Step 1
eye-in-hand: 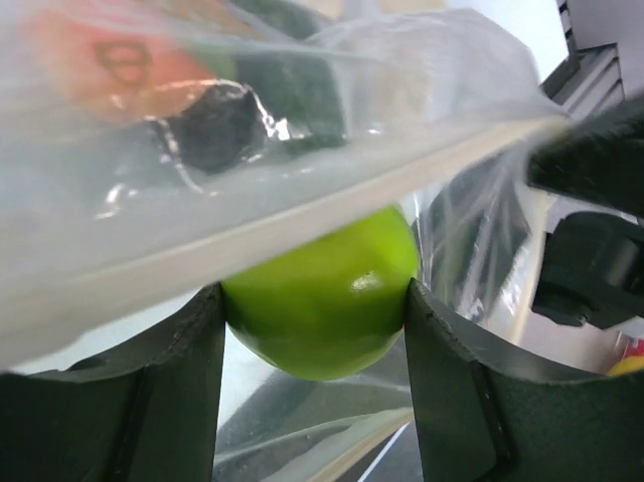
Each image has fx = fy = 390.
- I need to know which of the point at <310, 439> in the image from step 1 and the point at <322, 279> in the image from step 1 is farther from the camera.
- The point at <310, 439> in the image from step 1, I'd say.
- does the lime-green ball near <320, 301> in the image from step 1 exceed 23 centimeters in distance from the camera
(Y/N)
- N
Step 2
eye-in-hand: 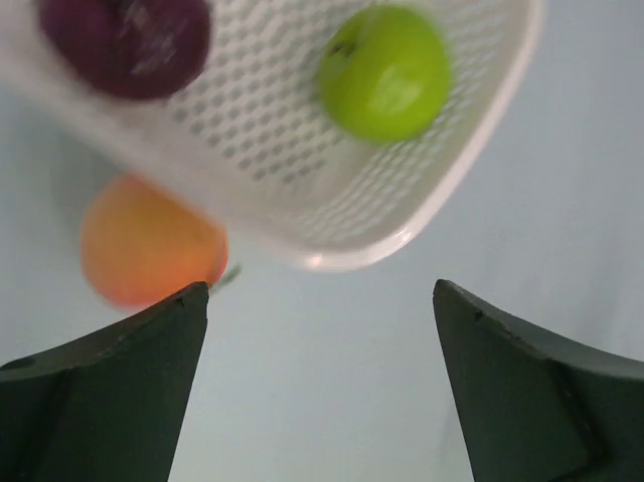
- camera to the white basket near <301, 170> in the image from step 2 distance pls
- Depth: 26.4 centimeters.
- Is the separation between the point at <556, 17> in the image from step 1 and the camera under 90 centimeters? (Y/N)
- Y
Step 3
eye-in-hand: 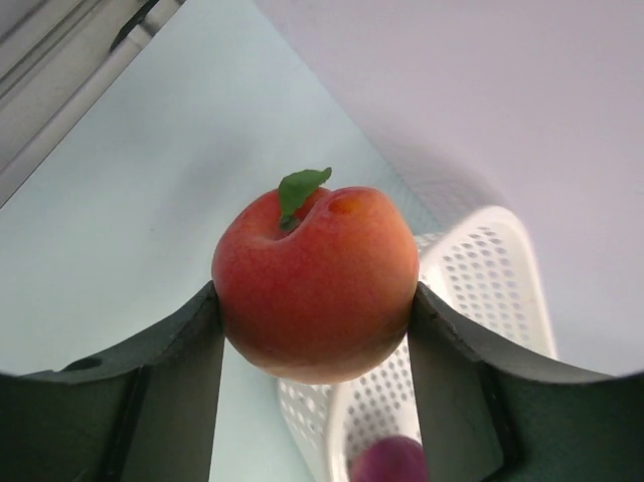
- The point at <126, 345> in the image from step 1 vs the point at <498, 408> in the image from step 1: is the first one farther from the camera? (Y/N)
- Y
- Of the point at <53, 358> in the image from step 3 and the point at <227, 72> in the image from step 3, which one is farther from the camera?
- The point at <227, 72> in the image from step 3 is the more distant one.
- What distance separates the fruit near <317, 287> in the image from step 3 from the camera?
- It's about 10.6 centimeters away.
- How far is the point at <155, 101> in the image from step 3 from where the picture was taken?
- The point at <155, 101> in the image from step 3 sits about 20.2 centimeters away.
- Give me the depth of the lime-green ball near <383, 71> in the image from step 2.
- Maybe 20.2 centimeters.
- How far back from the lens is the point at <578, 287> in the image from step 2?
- I'd say 41.7 centimeters.
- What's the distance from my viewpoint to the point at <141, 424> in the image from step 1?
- Estimated at 6.7 centimeters.
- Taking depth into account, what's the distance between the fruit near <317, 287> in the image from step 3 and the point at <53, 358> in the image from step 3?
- Approximately 15.0 centimeters.
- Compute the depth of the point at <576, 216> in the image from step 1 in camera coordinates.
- Around 31.0 centimeters.
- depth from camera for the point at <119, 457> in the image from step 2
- Approximately 8.4 centimeters.
